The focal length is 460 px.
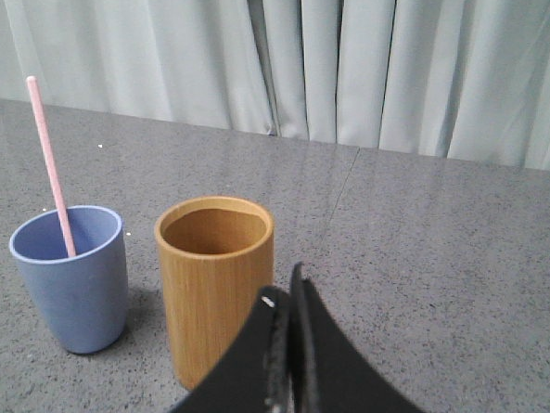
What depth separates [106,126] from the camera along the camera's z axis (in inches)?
32.70

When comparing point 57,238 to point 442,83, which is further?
point 442,83

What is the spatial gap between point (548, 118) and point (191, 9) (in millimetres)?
570

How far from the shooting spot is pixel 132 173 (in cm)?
67.5

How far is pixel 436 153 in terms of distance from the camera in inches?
28.95

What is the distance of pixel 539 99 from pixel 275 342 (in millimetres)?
712

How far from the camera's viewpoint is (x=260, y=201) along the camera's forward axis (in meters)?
0.60

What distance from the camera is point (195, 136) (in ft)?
2.61

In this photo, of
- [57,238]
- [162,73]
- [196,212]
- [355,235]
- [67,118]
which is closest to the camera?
[196,212]

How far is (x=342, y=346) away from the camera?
0.08 m

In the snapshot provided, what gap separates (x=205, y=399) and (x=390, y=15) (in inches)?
26.93

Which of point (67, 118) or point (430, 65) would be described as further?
point (67, 118)

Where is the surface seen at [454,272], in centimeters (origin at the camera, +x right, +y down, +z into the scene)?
(18.7, 6.9, 48.1)

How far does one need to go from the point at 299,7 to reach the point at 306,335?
688 millimetres

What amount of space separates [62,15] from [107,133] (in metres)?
0.23

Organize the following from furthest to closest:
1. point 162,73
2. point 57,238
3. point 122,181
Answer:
point 162,73
point 122,181
point 57,238

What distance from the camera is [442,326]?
415 mm

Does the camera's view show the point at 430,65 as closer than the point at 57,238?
No

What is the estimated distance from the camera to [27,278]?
1.098 ft

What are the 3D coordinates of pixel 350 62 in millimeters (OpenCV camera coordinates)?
(117, -223, 705)

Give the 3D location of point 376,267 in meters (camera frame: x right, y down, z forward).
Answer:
(0.107, 0.065, 0.486)

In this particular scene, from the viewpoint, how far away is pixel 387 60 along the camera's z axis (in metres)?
0.69

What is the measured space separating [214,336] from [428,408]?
0.17 m
